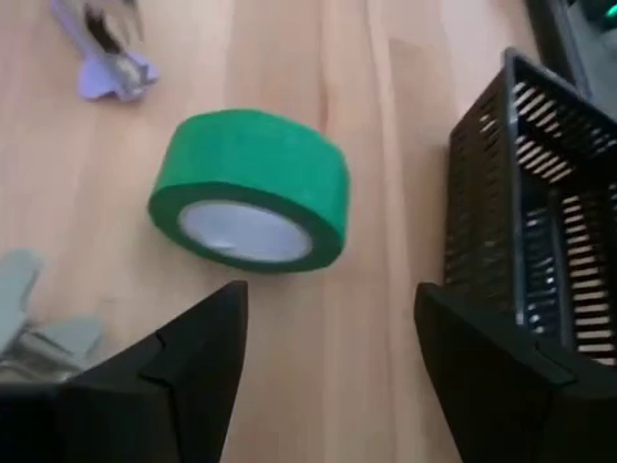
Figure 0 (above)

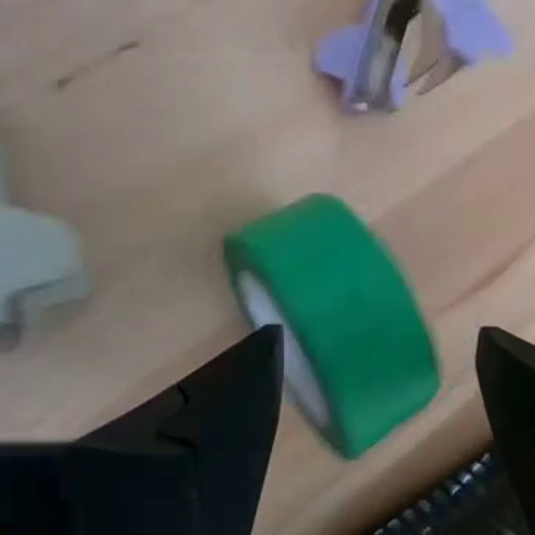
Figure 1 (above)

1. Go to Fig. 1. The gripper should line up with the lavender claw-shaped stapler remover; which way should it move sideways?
Right
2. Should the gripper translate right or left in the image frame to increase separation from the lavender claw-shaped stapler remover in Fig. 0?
Right
